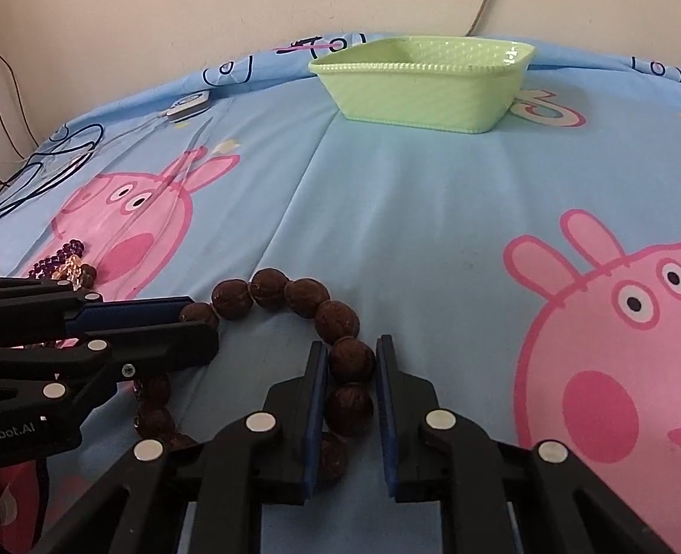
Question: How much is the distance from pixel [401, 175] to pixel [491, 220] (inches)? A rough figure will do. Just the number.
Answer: 3

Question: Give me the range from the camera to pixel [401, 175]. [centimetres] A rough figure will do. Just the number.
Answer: 21

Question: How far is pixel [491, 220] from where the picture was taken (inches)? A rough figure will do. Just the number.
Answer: 7

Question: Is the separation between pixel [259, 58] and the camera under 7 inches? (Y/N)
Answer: N

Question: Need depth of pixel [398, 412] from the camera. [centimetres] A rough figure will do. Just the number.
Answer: 8

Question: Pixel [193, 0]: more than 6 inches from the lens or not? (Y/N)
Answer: Y

